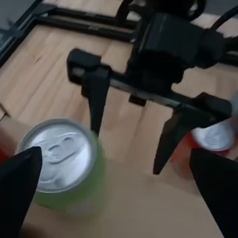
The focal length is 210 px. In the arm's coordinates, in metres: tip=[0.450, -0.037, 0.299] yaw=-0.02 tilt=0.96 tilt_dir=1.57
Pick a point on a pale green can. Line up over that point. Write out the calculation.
Pale green can: pixel (61, 162)
Where the gripper would land: (113, 216)
Offset right in the image: about -0.036 m
Offset up in the image: about 0.010 m
Image right, in the arm's axes = (cos(yaw), sin(yaw)) = (cos(-0.02), sin(-0.02)) = (1.000, -0.020)
Image up, in the arm's axes = (-sin(yaw), cos(yaw)) = (0.020, 1.000)
Move = offset right * image right + offset up * image up = -0.036 * (1.000, -0.020) + 0.010 * (0.020, 1.000) = (-0.036, 0.011) m
Target = tip + move = (0.450, -0.037) + (-0.036, 0.011) = (0.414, -0.026) m
Length of the move = sqrt((-0.036)^2 + 0.011^2) = 0.038 m
Lined up before moving (within 0.02 m)? 0.038 >= 0.02, so no
